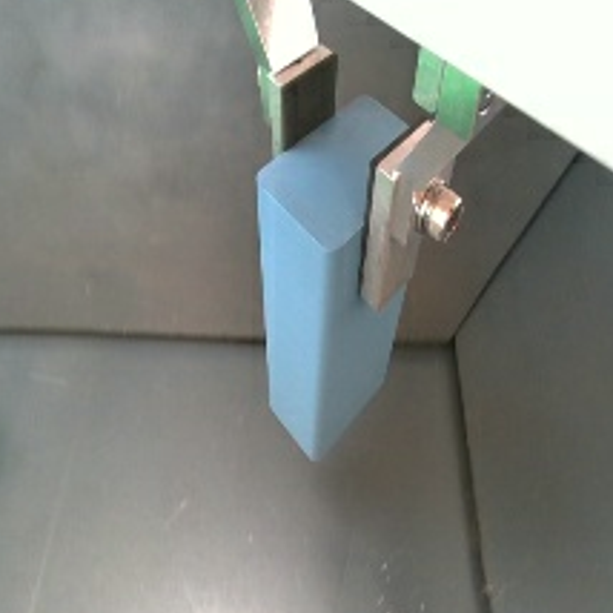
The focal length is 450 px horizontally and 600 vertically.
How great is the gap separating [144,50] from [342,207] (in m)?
0.22

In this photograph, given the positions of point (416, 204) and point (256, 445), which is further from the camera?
point (256, 445)

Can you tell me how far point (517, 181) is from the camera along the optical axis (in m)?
0.29

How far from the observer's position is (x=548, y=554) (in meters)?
0.22

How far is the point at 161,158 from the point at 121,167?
0.03 metres

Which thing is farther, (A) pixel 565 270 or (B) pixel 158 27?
(B) pixel 158 27

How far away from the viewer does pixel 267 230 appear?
0.14m

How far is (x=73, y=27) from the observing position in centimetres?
29.1

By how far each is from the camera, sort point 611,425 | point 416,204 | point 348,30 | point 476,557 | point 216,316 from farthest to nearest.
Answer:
point 216,316
point 348,30
point 476,557
point 611,425
point 416,204

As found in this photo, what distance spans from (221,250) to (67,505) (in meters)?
0.15

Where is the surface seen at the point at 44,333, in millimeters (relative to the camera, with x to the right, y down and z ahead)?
(-193, 15, 330)

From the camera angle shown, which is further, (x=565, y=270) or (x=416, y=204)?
(x=565, y=270)

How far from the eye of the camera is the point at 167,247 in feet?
1.01

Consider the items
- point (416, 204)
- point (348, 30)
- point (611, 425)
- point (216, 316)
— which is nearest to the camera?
point (416, 204)

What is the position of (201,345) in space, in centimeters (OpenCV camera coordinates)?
(-7.5, 2.1, 32.2)

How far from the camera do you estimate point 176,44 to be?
28.9cm

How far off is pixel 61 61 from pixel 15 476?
202 millimetres

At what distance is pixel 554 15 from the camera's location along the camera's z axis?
6.3cm

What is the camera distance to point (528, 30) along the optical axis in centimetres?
6.7

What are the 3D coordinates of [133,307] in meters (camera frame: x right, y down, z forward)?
(-0.122, 0.001, 0.316)

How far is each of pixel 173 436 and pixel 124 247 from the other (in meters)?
0.10

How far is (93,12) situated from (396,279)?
10.23 inches

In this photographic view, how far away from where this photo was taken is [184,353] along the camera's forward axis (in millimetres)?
319
